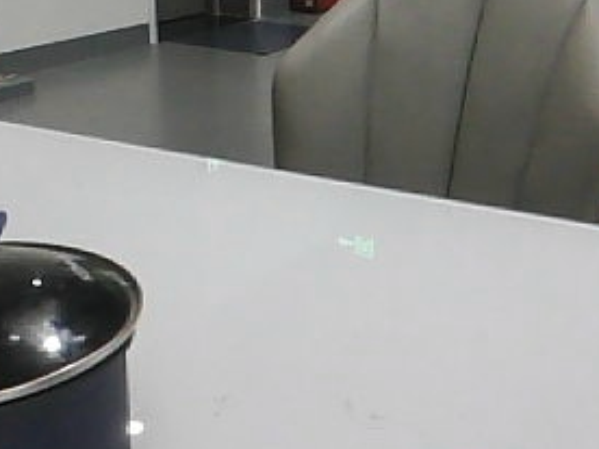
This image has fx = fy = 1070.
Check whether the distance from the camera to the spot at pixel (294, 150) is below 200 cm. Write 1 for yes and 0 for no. 1
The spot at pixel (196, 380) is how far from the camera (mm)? 639
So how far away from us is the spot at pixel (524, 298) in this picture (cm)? 77.2
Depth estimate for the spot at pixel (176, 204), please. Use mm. 954
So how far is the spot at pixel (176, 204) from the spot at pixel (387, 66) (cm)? 59.4
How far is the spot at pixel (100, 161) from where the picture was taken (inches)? 42.4
